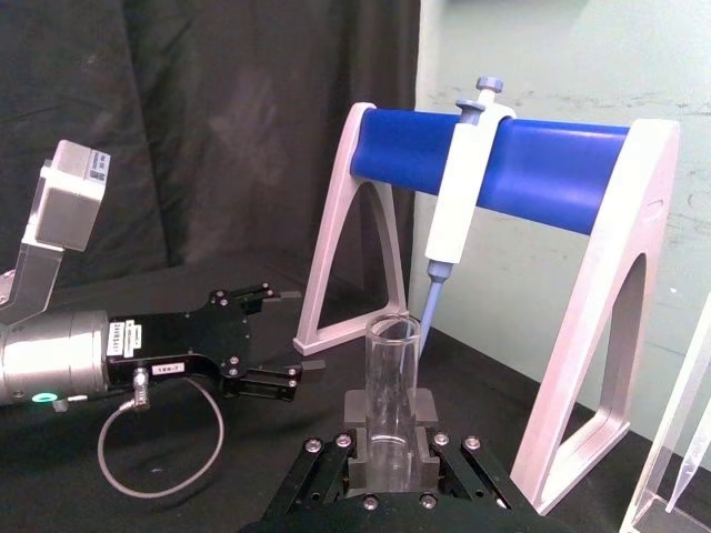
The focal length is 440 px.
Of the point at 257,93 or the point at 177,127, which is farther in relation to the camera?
the point at 257,93

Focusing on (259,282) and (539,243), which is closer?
(259,282)

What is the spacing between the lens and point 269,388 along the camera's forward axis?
1.050 ft

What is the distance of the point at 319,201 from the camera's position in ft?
2.701

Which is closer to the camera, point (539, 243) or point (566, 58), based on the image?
point (566, 58)

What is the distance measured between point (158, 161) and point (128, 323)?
1.374ft

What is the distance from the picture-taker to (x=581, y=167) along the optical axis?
0.282m

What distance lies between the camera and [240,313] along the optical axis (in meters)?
0.347

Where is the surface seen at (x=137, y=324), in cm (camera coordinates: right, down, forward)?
(-15.7, 4.1, 31.3)

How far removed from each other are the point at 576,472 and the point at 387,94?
0.675m

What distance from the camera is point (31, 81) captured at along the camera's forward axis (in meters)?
0.530

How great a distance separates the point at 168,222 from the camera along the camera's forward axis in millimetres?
697

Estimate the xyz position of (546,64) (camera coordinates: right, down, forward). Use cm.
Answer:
(29.1, -30.8, 66.0)

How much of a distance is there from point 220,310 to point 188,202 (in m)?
0.423

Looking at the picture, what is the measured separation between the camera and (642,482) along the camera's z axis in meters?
0.291

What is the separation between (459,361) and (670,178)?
0.302 meters

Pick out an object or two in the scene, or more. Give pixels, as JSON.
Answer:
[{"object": "tube", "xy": [389, 383]}]

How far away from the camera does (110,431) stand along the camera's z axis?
381 millimetres
